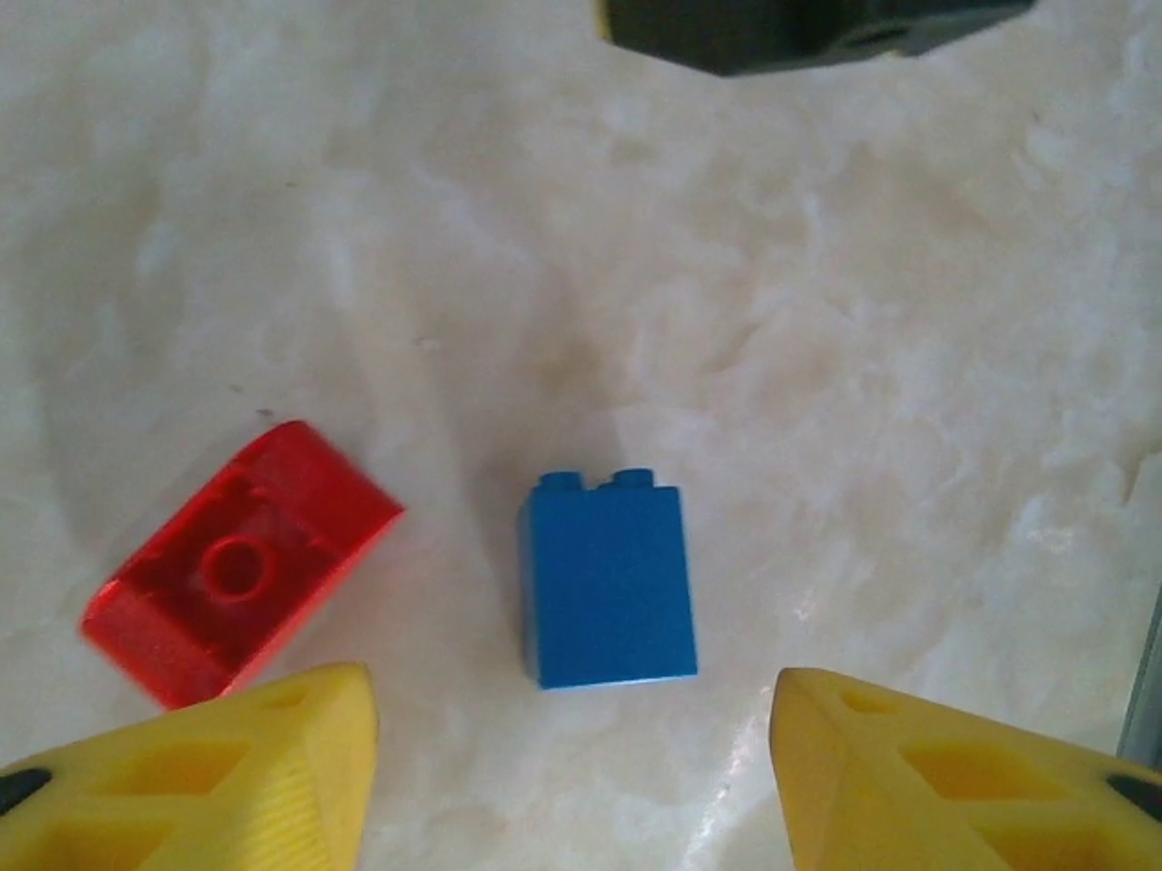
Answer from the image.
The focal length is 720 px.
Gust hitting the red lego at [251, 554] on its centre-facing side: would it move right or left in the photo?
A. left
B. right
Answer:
A
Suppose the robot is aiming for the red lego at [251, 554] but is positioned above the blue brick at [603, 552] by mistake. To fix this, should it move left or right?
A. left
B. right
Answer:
A
